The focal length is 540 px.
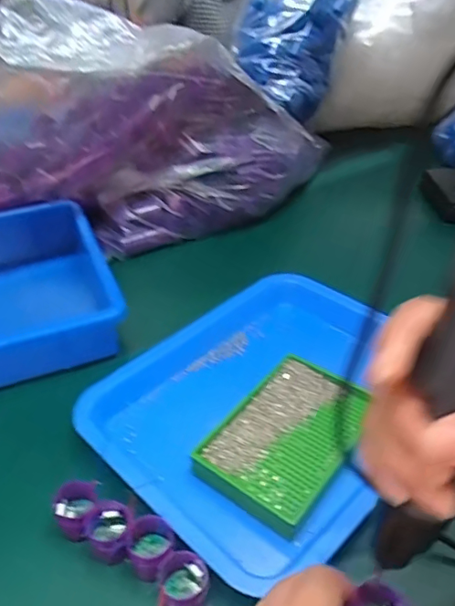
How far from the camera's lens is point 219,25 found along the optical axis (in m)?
1.395

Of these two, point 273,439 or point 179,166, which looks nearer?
point 273,439

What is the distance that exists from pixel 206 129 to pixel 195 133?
0.050 ft

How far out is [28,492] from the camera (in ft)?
1.346

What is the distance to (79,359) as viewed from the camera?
49.5 centimetres

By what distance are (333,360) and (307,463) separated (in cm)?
14.4

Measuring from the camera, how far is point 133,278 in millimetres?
661

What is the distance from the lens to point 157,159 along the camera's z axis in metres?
0.632

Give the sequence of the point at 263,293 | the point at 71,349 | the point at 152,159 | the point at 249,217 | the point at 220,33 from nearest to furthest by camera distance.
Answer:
the point at 71,349, the point at 263,293, the point at 152,159, the point at 249,217, the point at 220,33

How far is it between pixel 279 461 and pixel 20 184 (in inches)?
19.37

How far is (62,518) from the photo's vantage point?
14.22 inches

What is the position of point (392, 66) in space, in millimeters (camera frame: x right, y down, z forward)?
(270, -390, 889)

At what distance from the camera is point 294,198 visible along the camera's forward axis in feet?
2.611

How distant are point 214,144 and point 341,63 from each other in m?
0.383

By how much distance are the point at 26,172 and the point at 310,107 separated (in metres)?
0.435

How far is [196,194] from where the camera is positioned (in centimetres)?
65.6

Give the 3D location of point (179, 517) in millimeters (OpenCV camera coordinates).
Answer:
(-32, 143, 356)

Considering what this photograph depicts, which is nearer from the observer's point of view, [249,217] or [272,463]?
[272,463]

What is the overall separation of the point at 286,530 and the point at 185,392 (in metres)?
0.162

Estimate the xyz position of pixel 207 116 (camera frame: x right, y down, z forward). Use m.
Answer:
(-0.024, -0.225, 0.643)

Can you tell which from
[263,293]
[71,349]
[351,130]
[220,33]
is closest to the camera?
[71,349]

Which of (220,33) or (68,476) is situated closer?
(68,476)

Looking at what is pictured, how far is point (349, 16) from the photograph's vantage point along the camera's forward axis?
0.843 meters
